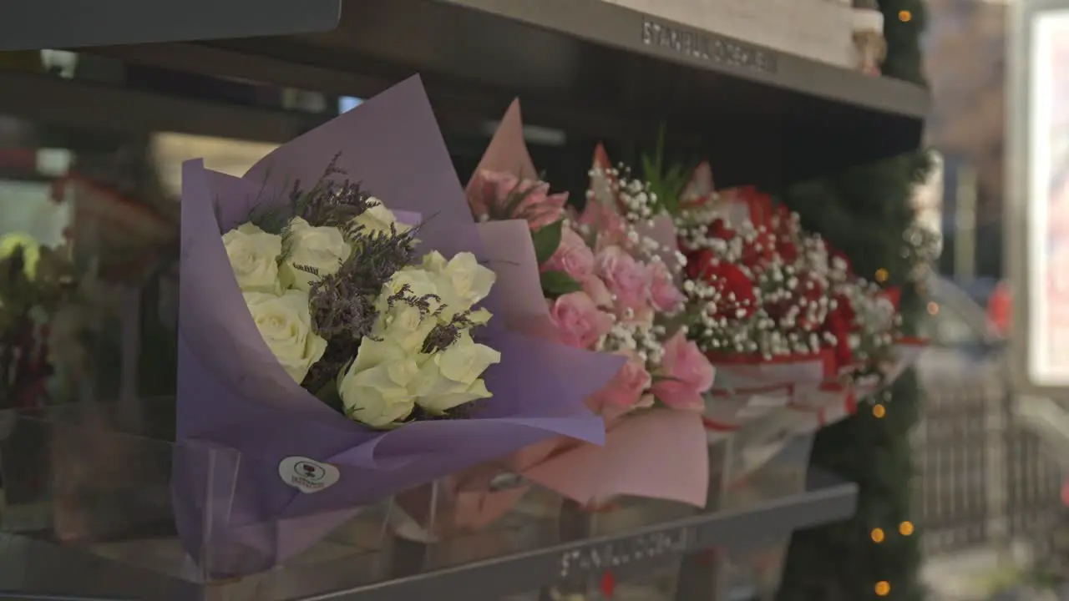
Q1. Which one is closer to the lens, the red rose bouquet located at (781, 311) or the bouquet wrapped in paper located at (348, 339), in this image?
A1. bouquet wrapped in paper

Q2. Calculate the distance from the purple wrapping paper located at (287, 415) to the pink wrapping paper located at (625, 434). [m] Just the number.
A2. 0.45

Q3. Find the distance between the white flower cluster located at (396, 324) and the camera. [m] Just the number.
A3. 1.52

